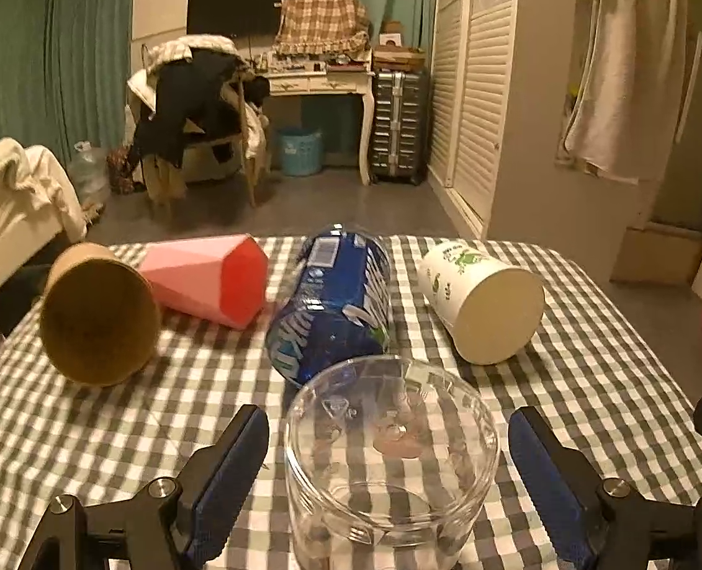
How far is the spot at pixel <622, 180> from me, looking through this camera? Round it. Its depth is about 111 cm.
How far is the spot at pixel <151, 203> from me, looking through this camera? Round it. Its depth is about 211 cm.
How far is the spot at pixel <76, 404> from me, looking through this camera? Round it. Its depth is about 20 cm.
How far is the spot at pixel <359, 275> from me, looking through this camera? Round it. Its depth is about 22 cm.
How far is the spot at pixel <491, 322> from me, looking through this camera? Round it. Its depth is about 23 cm.
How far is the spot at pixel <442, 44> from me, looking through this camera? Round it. Its depth is about 195 cm.
